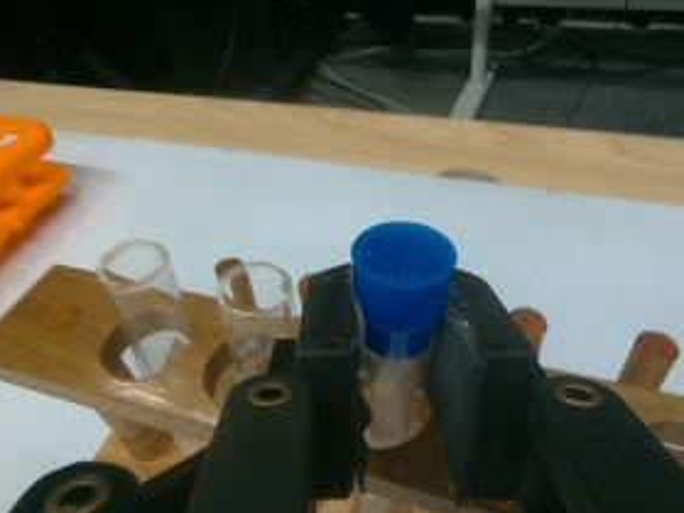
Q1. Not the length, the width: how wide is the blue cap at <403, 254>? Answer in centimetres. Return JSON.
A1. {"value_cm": 1.3}

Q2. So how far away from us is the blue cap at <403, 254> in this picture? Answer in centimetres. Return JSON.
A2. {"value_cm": 7.4}

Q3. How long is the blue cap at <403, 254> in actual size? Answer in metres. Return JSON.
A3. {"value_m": 0.021}

